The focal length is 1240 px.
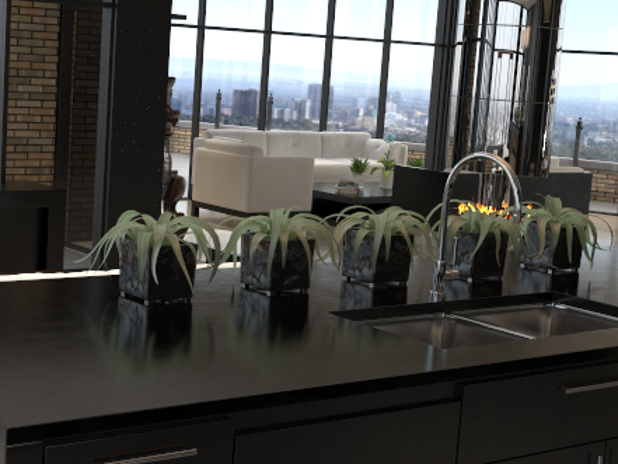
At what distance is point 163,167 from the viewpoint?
961 centimetres

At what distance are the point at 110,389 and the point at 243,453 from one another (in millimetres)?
281

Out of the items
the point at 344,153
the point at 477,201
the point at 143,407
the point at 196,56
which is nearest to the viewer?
the point at 143,407

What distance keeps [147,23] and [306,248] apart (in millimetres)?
6337

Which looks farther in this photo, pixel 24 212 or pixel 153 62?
pixel 153 62

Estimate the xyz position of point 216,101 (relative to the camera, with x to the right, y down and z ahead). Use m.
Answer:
(-1.11, -1.56, 14.79)

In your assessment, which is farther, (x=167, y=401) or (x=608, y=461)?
(x=608, y=461)

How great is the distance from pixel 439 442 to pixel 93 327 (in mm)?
813

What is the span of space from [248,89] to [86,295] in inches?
475

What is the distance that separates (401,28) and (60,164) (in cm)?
826

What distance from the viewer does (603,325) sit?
3.60 metres

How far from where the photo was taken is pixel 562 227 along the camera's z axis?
4087 millimetres

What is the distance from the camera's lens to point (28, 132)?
8934 mm

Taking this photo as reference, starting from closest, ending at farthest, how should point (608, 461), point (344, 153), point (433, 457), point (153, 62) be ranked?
point (433, 457) → point (608, 461) → point (153, 62) → point (344, 153)

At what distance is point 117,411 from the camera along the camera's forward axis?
7.07ft

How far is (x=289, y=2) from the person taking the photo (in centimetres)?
1526

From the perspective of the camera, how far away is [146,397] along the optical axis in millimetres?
2257

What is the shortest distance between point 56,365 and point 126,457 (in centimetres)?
35

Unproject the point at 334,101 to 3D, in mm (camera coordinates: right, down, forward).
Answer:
(312, -1668, 15957)

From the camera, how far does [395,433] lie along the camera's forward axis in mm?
2591

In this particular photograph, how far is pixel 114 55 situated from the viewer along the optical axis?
9.19 m

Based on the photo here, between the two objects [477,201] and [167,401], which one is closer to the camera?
[167,401]

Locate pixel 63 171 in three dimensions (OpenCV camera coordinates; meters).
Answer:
(-1.84, -0.45, 9.17)
